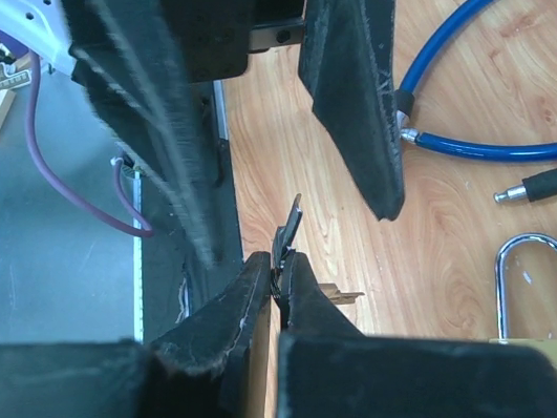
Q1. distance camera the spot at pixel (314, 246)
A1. About 37.9 cm from the camera.

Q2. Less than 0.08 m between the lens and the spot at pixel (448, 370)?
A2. Yes.

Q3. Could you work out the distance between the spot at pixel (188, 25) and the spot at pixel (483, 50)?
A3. About 30.4 cm, straight-line.

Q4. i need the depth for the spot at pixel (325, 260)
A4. 36.9 cm from the camera.

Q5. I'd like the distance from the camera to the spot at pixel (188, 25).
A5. Depth: 15.0 cm.

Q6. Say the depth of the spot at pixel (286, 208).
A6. Roughly 40.7 cm.

